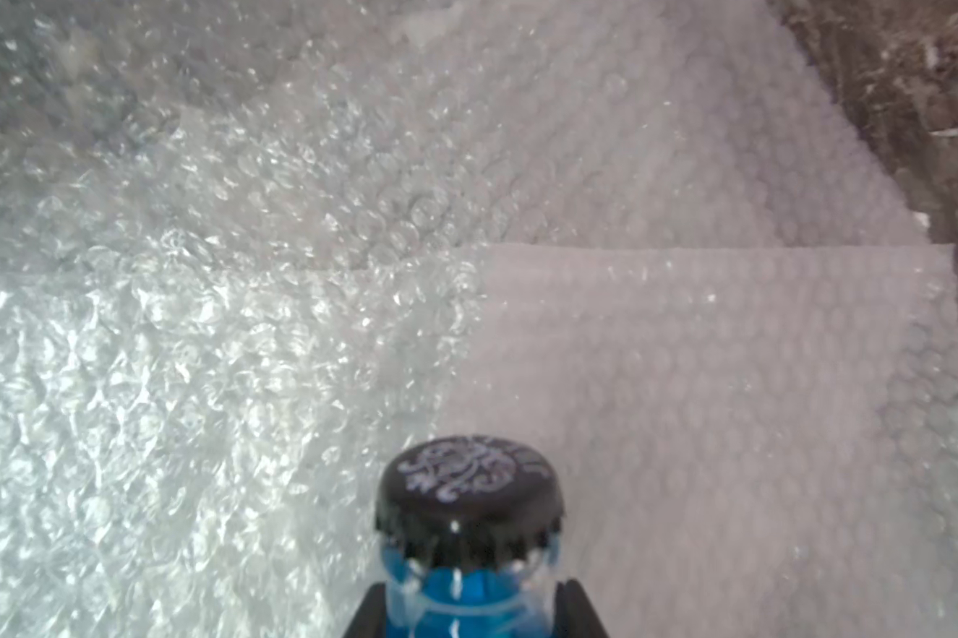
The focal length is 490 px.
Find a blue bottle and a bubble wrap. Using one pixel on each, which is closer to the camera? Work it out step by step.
Blue bottle: at (470, 504), depth ≈ 6.9 cm
Bubble wrap: at (142, 282), depth ≈ 14.4 cm
Depths: 6.9 < 14.4
Closer: blue bottle
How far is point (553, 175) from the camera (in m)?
0.18
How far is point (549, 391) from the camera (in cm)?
17.2
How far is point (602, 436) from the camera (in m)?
0.17
